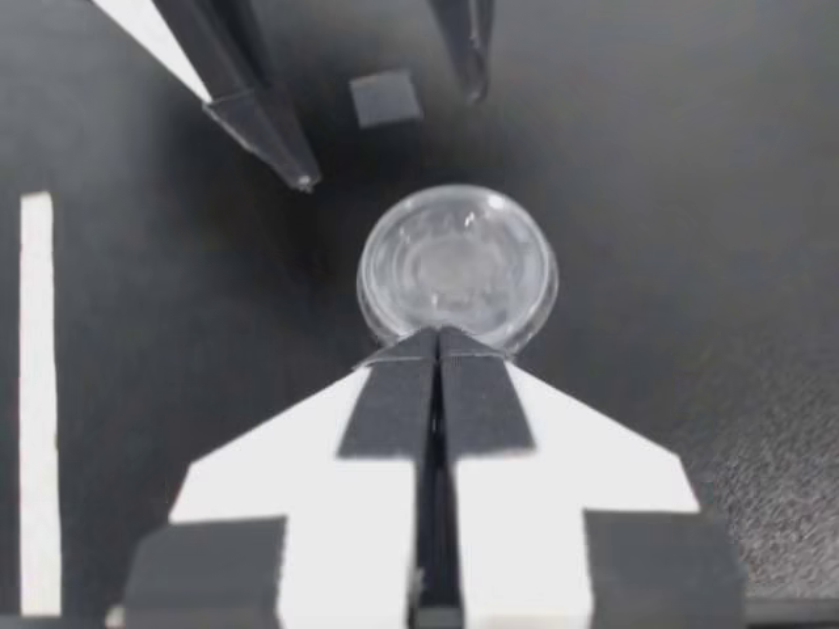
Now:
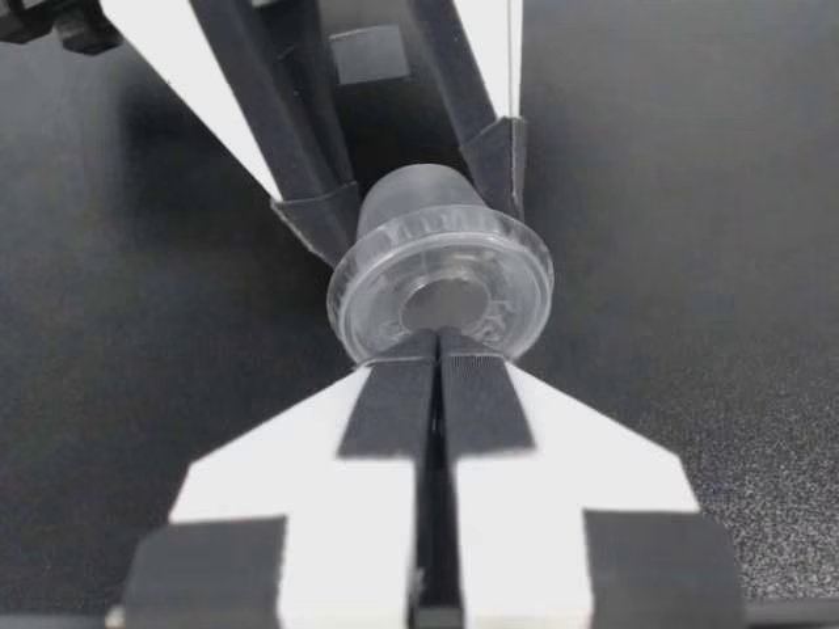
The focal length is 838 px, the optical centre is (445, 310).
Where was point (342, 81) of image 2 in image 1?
[362, 124]
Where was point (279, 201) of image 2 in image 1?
moved
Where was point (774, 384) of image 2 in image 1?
[773, 376]
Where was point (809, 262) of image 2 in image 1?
[801, 262]
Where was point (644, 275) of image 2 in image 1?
[648, 284]
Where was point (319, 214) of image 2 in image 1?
moved
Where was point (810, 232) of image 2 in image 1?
[801, 234]
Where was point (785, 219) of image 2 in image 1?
[777, 223]
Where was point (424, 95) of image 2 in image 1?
[437, 130]
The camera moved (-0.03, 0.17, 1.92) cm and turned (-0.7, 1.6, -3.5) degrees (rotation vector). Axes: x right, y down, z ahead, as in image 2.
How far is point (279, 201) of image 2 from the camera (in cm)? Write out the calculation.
Same point in image 1: it moved, so can't triangulate
Depth ≈ 15.7 cm
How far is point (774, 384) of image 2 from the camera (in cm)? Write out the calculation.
Same point in image 1: (773, 376)
Lens distortion: small
Corrected for the turn = (773, 376) rotated by (0.7, -1.6, 3.5) degrees = (742, 384)
Shift in x = 742 - 774 = -32 px
Pixels from centre = 742 - 445 = 297 px
Depth = (focal length × move right - pixels from centre × move ahead) / shift = (838 × (-0.03) - 297 × 1.92) / (-32) = (-25.14 - 570.24) / (-32) = -595.38 / (-32) = 18.6 cm
